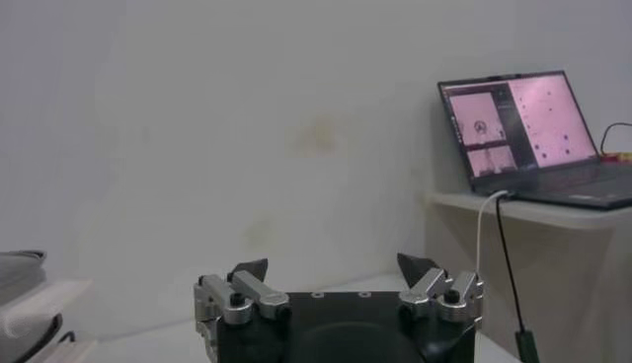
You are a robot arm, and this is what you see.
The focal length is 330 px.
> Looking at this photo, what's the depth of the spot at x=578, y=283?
36.8 inches.
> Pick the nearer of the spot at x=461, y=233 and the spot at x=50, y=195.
The spot at x=50, y=195.
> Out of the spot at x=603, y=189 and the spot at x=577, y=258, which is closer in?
The spot at x=603, y=189.
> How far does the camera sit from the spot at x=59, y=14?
20.9 inches.
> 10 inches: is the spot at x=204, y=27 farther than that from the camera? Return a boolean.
True
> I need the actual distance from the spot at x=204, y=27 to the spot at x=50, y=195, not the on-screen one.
15.7 inches.
